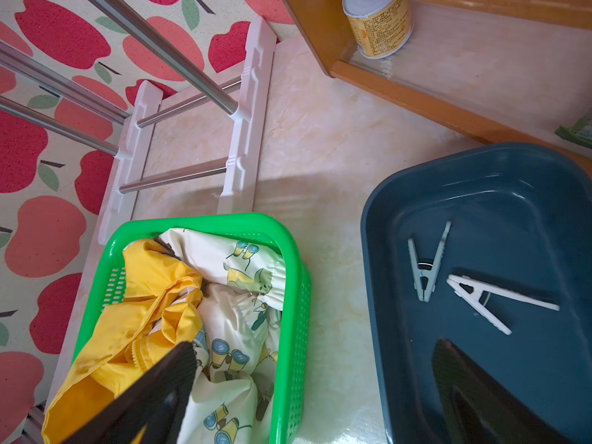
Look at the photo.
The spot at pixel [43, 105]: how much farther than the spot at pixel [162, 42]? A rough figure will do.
Around 351 mm
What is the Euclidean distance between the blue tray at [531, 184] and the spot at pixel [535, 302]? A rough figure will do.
Around 96 mm
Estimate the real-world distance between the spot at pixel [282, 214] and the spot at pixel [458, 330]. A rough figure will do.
Around 250 mm
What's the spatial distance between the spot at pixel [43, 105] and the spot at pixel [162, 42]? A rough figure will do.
Around 589 mm
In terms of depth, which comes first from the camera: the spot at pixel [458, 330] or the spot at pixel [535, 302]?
The spot at pixel [535, 302]
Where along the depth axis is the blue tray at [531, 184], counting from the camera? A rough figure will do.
Around 210 mm
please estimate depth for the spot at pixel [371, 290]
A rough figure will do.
Around 218 mm
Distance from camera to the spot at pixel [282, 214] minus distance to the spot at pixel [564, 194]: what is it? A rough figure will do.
Around 195 mm
